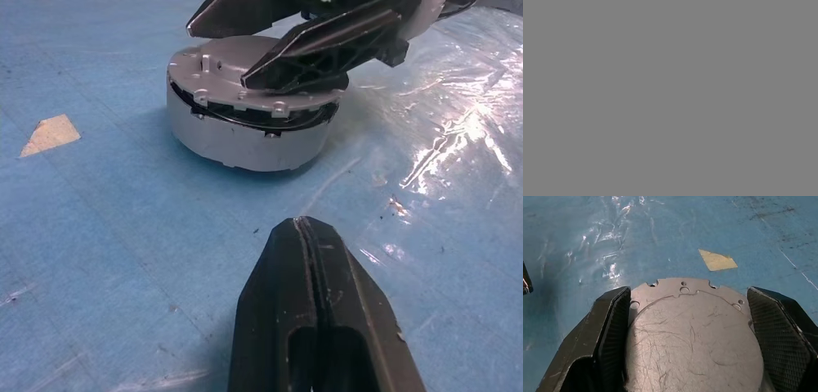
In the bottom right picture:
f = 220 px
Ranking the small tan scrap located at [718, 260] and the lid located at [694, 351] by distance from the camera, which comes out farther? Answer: The farther one is the small tan scrap.
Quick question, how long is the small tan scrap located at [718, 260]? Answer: close to 29 mm
